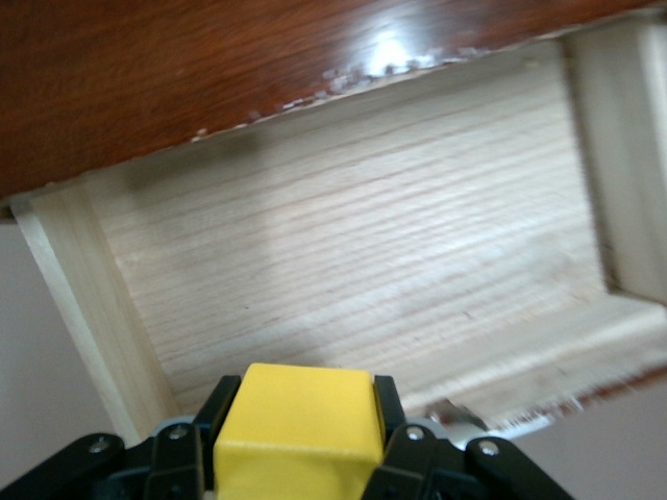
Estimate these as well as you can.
What distance separates the spot at x=525, y=320 from the camera? No need to be exact. Answer in a sentence.
The estimated depth of the spot at x=525, y=320 from the camera is 27 cm.

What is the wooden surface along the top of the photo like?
It is a shiny, reddish-brown wooden surface with a worn, chipped edge.

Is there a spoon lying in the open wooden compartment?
No, there is no spoon to be seen in it.

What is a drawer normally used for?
A drawer is normally used for storing things inside a piece of furniture.

